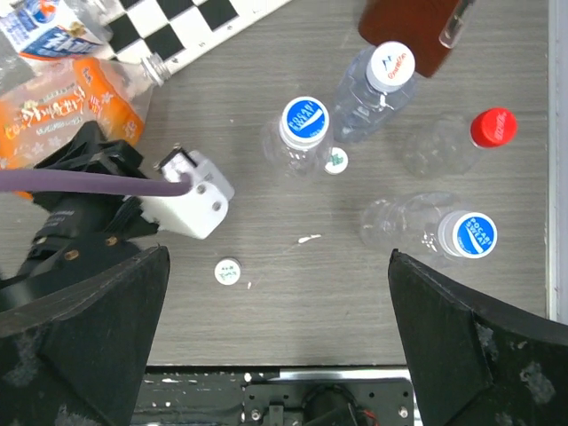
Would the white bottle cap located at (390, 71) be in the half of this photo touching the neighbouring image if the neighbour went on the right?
yes

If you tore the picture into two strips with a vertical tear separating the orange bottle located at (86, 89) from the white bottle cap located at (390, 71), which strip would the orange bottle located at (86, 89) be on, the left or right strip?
left

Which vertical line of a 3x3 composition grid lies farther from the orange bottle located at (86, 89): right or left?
right

